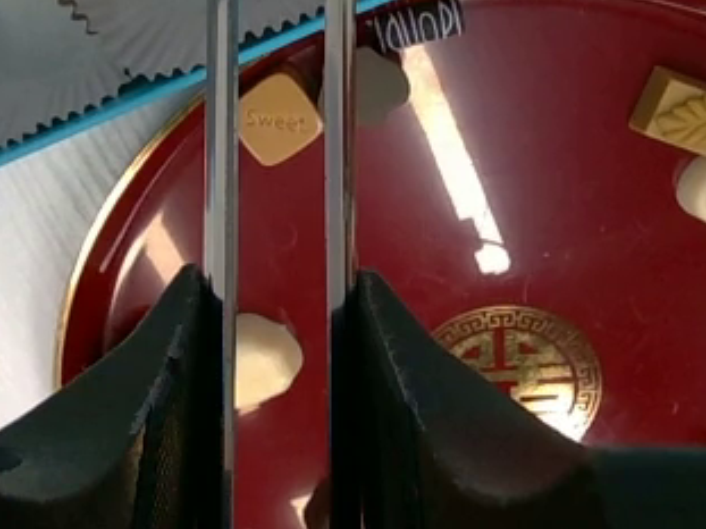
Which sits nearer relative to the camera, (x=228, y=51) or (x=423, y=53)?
(x=228, y=51)

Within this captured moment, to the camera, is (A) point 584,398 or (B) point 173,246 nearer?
(B) point 173,246

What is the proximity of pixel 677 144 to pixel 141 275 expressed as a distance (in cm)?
17.4

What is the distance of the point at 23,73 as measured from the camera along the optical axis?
0.873ft

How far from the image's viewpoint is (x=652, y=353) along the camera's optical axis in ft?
1.042

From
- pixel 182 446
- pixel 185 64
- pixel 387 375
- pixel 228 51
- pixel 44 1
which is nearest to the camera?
pixel 182 446

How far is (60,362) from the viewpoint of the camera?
0.285 m

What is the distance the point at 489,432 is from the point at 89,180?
9.06 inches

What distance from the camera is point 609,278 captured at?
11.96 inches

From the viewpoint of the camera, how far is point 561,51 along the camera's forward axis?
0.267 m

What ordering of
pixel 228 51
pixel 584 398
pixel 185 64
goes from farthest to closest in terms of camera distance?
pixel 584 398 > pixel 185 64 > pixel 228 51

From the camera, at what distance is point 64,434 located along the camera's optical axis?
80mm

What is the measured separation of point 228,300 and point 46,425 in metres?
0.048

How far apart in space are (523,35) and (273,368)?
134 mm

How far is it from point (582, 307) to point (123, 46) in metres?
0.173

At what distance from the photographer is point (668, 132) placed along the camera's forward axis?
0.266 metres

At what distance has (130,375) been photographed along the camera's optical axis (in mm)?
97

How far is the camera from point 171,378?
97 mm

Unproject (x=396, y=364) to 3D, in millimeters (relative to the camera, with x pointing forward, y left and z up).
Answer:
(101, -5, -11)

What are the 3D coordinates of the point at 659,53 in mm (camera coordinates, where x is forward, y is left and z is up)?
(267, -92, 63)

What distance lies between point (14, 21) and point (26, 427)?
210 mm

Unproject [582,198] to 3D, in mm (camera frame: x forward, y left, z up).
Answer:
(290, -73, 22)

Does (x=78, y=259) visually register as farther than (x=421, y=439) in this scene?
Yes
